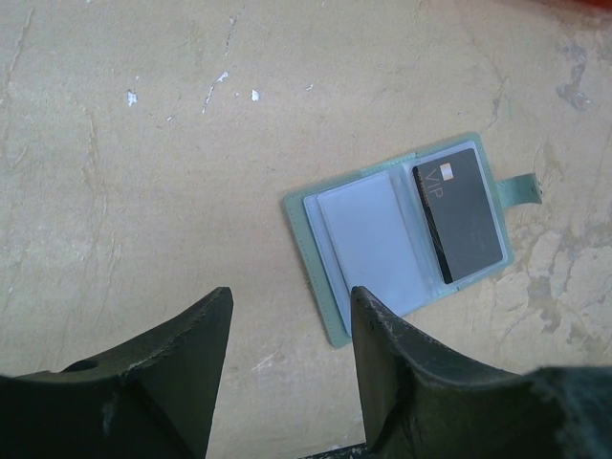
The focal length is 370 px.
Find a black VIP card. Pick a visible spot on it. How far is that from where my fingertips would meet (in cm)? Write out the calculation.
Where the fingertips would meet: at (290, 295), depth ~ 14.8 cm
Black VIP card: at (449, 181), depth ~ 26.0 cm
Forward = object depth - fingertip depth = 26.0 - 14.8 = 11.2 cm
Right of the fingertips ~ 10.6 cm
Down from the fingertips ~ -6.1 cm
Straight-line distance = sqrt(forward**2 + right**2 + down**2) = sqrt(11.2**2 + 10.6**2 + (-6.1)**2) = 16.6 cm
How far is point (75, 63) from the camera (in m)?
0.20
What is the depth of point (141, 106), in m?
0.21
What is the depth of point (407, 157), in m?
0.26
